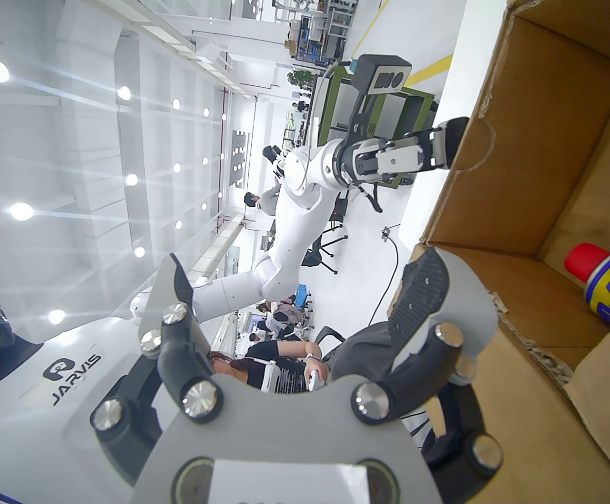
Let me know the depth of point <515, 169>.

approx. 22.3 centimetres

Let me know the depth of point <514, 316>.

approx. 15.8 centimetres

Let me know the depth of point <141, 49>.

approx. 392.2 centimetres

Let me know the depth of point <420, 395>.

approx. 5.7 centimetres

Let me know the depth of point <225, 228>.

approx. 677.3 centimetres

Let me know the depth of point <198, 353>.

approx. 7.6 centimetres

